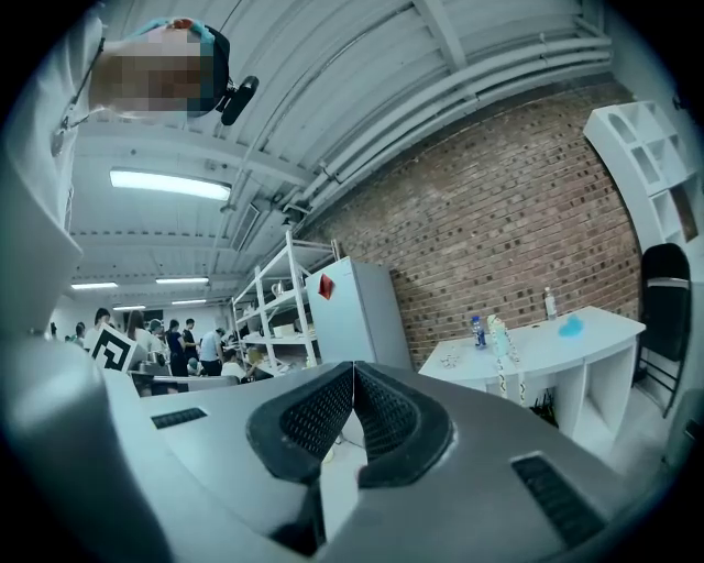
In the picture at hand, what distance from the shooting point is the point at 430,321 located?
4.279 feet

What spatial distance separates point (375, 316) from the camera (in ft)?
3.66

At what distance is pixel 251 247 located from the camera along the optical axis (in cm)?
263.3

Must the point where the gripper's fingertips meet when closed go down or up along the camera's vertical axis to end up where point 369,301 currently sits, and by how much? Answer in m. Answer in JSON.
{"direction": "down", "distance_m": 0.089}

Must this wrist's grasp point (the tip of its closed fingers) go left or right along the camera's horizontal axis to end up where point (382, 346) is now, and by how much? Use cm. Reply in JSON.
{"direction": "right", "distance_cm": 20.5}

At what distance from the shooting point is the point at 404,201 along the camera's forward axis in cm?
142.8

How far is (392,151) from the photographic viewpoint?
4.278 ft

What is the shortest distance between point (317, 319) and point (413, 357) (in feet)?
3.04

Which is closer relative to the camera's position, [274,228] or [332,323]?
[332,323]

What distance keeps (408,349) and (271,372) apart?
173.8cm

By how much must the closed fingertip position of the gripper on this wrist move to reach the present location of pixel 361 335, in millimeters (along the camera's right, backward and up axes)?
(59, -906, -293)

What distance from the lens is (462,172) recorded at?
107.4 cm

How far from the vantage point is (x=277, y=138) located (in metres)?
1.29

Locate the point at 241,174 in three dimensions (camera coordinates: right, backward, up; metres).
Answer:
(-1.313, -1.559, 1.252)

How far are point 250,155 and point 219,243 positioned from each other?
1968 mm

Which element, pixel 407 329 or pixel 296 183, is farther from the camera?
pixel 296 183

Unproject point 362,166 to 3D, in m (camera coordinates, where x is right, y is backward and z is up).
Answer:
(0.094, -1.474, 1.133)

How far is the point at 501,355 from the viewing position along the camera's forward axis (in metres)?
0.64

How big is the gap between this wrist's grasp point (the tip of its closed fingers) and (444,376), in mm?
872

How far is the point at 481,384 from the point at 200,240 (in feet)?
12.51

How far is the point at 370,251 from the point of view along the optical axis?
66.32 inches

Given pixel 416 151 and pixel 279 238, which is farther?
pixel 279 238

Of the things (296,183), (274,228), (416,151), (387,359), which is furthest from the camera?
(274,228)

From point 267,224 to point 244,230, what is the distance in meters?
0.40

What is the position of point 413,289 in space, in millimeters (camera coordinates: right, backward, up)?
(521, -1403, -80)

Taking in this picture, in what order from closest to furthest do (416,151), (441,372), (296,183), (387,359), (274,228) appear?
(441,372), (387,359), (416,151), (296,183), (274,228)

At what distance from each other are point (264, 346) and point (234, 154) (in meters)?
3.10
